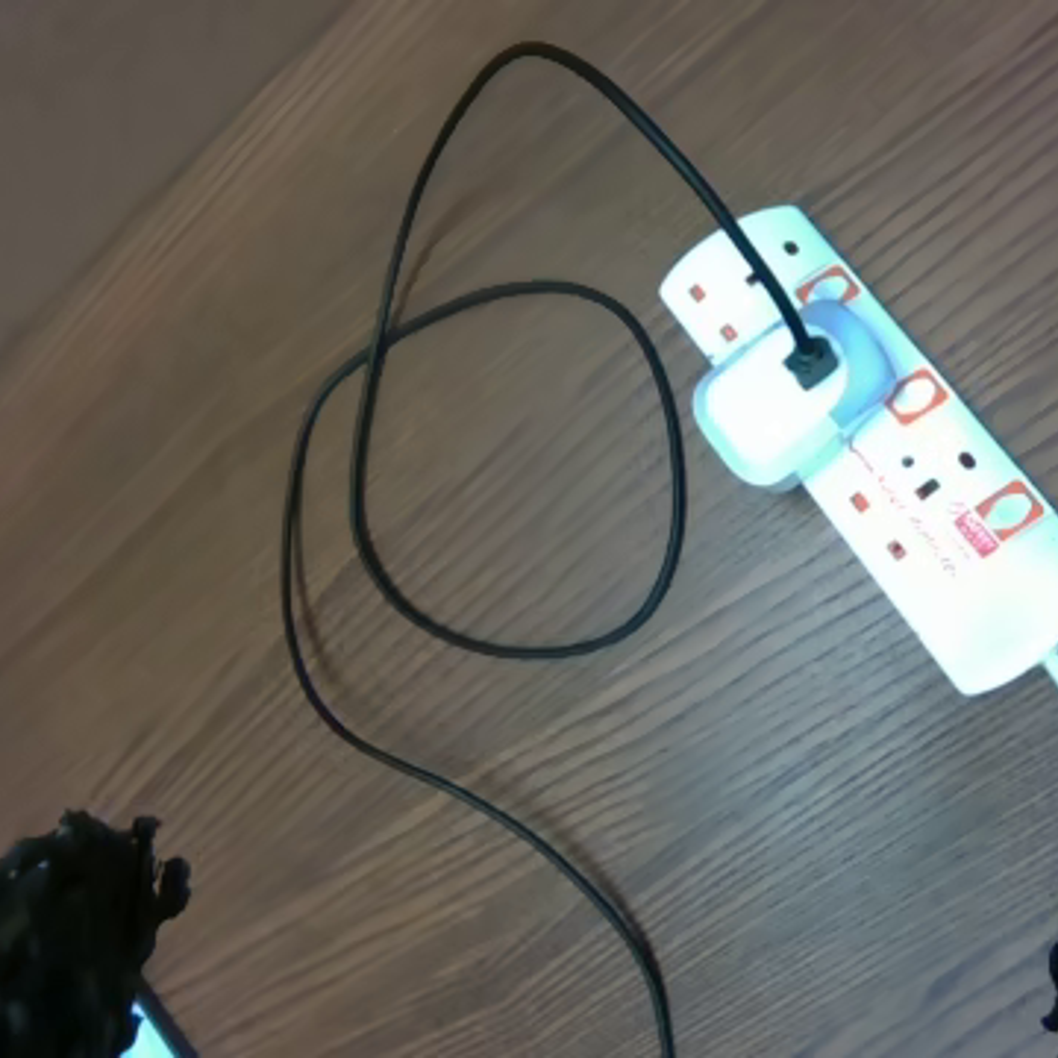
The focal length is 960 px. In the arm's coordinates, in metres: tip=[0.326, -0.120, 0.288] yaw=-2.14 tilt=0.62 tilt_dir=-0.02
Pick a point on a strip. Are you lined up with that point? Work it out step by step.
Strip: at (936, 504)
Where the gripper would land, going straight down: (884, 678)
Offset right in the picture ≈ 0.021 m
Offset up in the picture ≈ 0.065 m
Picture right, in the arm's axes = (cos(yaw), sin(yaw)) = (cos(-2.14), sin(-2.14)) = (-0.539, -0.842)
Picture up, in the arm's axes = (-sin(yaw), cos(yaw)) = (0.842, -0.539)
Move = offset right × picture right + offset up × picture up = 0.021 × (-0.539, -0.842) + 0.065 × (0.842, -0.539) = (0.043, -0.053) m
Goal = tip + move = (0.326, -0.120) + (0.043, -0.053) = (0.369, -0.173) m
Distance to move = √(0.043² + (-0.053)²) = 0.068 m
Lined up (within 0.02 m)? 0.068 ≥ 0.02, so no
